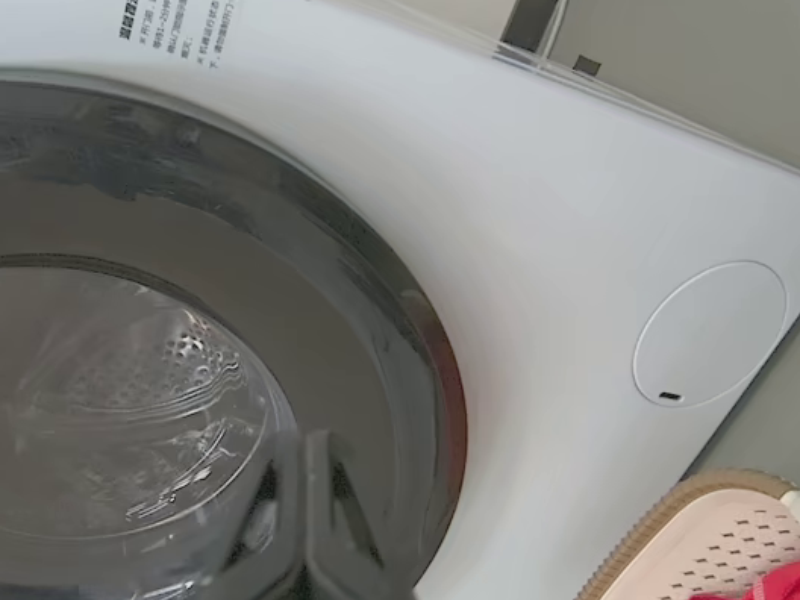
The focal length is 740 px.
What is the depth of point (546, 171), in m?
0.38
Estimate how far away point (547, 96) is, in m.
0.36
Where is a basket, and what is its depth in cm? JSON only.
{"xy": [731, 528], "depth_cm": 40.2}
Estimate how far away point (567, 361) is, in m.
0.44
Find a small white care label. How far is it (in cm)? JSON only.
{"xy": [179, 15], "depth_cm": 32.2}
